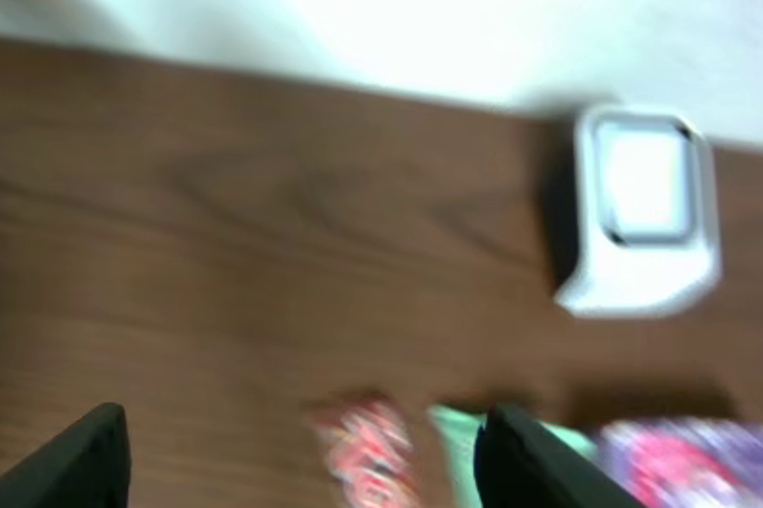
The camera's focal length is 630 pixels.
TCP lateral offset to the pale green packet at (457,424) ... right by 97 millimeters
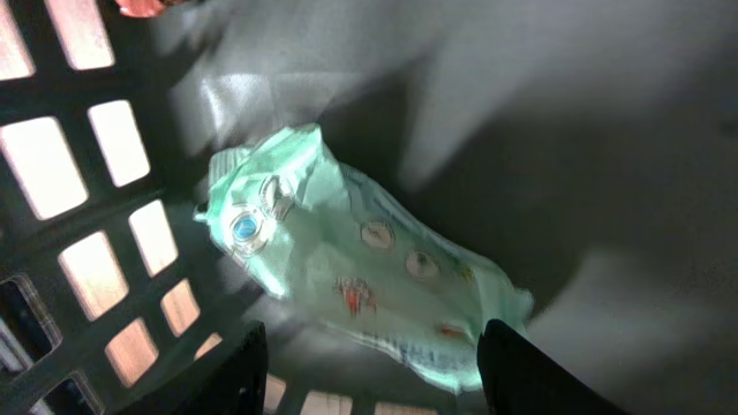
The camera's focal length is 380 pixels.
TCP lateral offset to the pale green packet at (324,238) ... left by 12 millimeters
